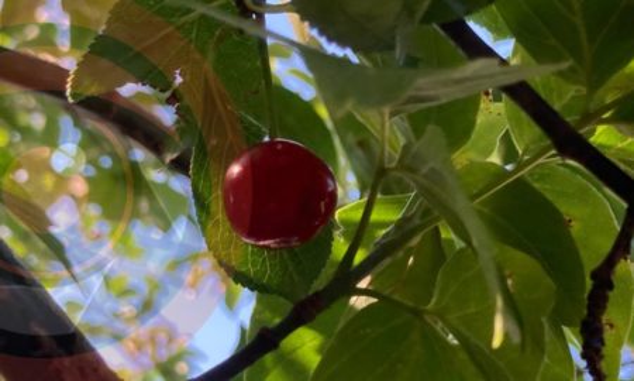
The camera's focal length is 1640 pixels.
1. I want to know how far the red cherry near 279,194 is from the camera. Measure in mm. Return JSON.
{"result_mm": 341}
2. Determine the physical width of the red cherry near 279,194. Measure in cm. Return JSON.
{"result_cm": 2.2}
